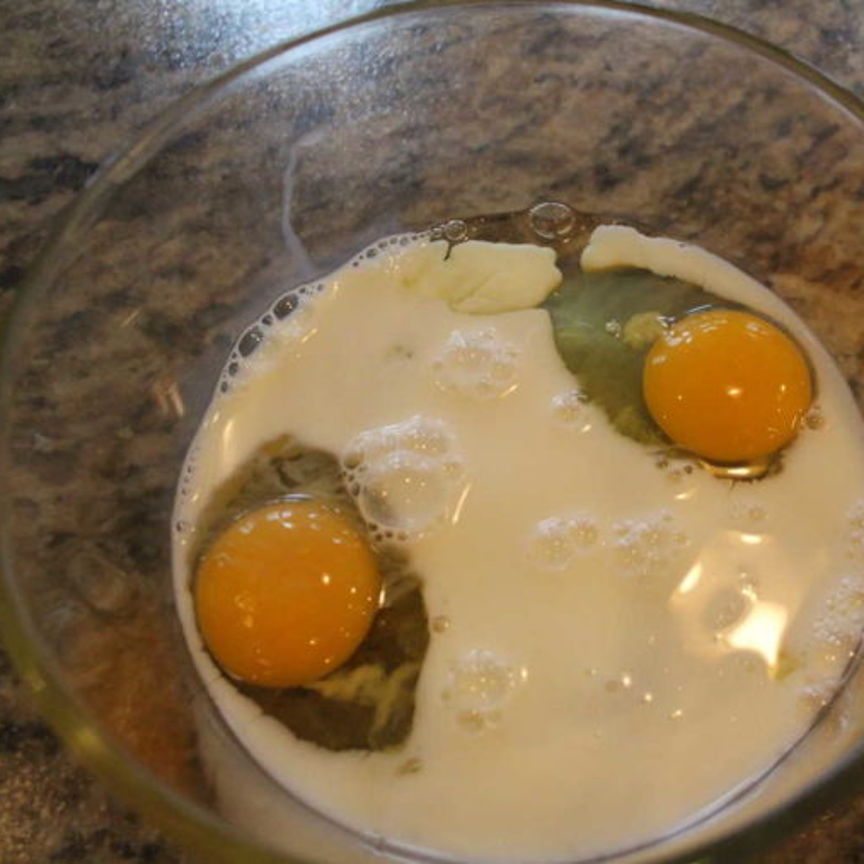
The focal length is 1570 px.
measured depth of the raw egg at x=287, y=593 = 13 inches
